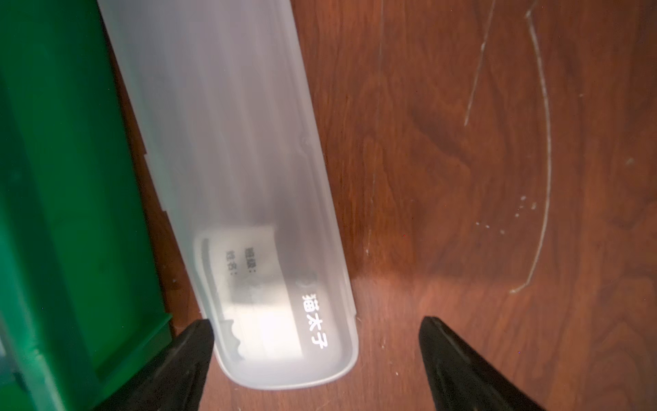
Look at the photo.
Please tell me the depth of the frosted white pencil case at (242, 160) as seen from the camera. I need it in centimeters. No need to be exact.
Roughly 11 centimeters.
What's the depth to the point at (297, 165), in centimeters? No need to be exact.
Roughly 11 centimeters.
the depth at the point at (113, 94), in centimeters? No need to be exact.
Roughly 11 centimeters.
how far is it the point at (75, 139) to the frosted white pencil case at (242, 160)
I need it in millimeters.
Roughly 62 millimeters.
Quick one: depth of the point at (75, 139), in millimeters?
Roughly 90 millimeters.
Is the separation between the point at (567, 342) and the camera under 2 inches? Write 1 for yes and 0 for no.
0
